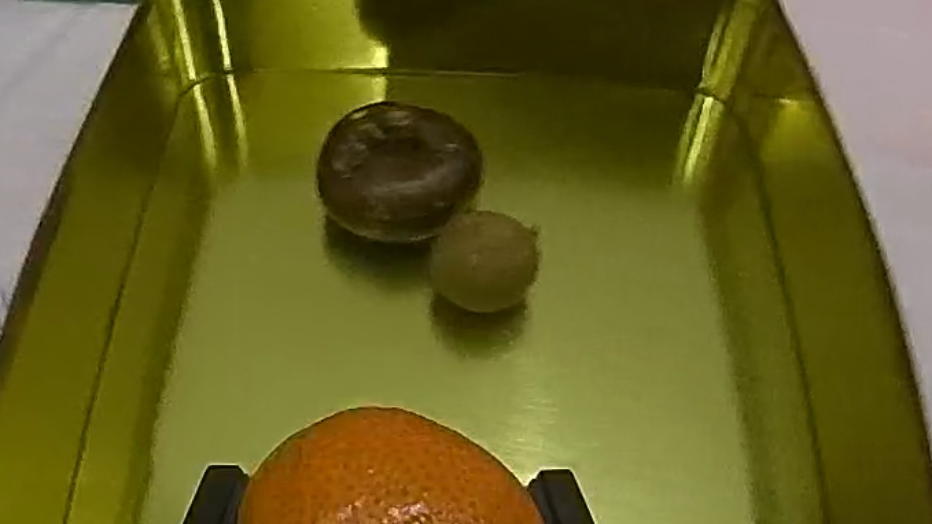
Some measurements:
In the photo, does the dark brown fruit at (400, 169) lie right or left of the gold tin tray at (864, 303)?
left
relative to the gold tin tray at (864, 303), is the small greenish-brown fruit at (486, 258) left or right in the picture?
left
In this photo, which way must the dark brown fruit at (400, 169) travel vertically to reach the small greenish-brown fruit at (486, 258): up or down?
down
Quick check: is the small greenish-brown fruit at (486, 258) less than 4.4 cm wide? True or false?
true
